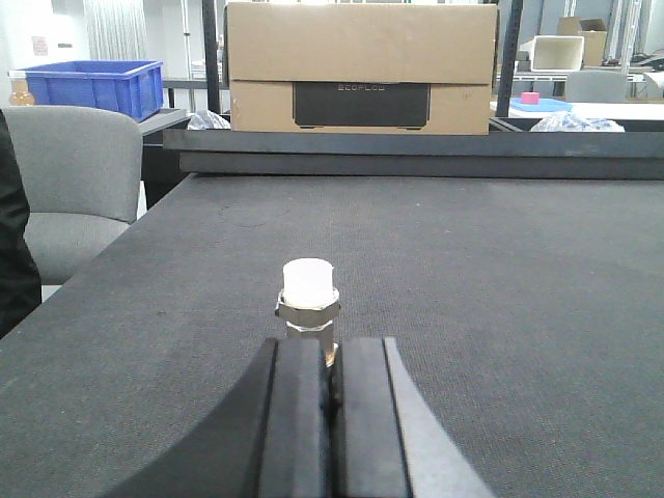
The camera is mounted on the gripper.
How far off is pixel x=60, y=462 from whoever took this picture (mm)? Depth: 298 mm.
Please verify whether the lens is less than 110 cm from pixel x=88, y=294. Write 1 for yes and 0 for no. 1
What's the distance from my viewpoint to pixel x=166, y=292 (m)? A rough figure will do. The depth is 0.51 m.
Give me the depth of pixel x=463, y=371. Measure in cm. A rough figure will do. About 38 cm from the camera.
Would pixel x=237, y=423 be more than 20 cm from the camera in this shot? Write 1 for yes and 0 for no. 0
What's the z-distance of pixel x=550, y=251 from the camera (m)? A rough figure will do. About 0.60 m.
